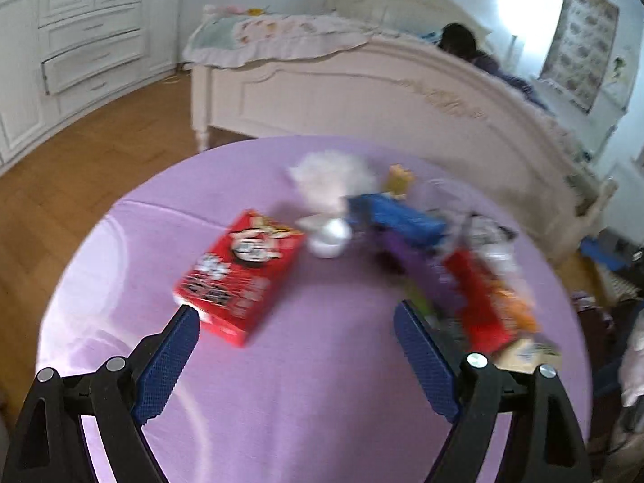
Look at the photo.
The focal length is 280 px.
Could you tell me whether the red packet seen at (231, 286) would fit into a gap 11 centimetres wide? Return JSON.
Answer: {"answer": true}
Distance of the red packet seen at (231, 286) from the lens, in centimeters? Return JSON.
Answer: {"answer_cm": 16.0}
